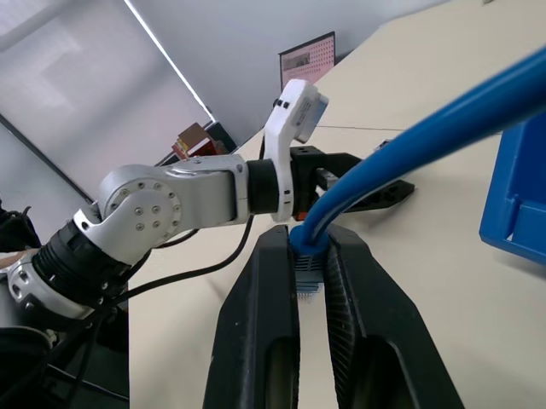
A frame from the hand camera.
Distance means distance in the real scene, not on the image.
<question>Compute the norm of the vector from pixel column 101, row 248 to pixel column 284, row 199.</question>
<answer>13.8 cm</answer>
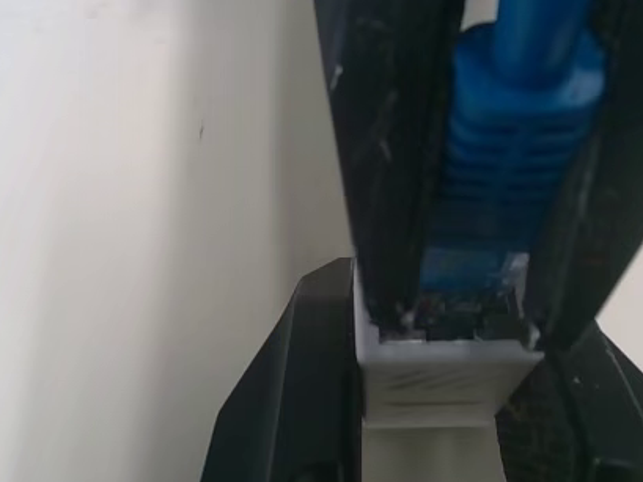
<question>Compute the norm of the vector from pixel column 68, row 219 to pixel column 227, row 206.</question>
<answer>2.8 cm</answer>
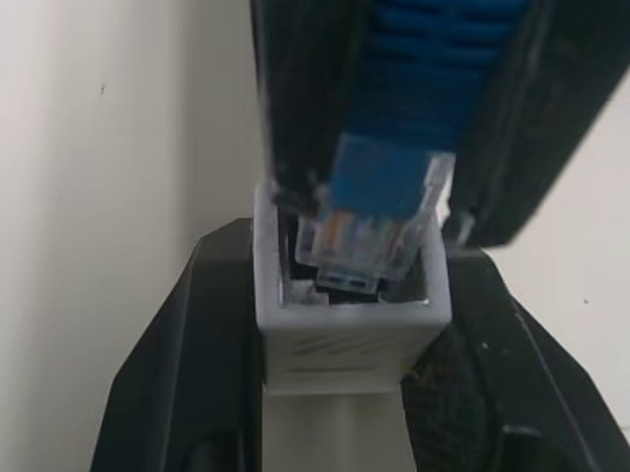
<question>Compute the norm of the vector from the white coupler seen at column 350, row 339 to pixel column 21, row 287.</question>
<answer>5.7 cm</answer>
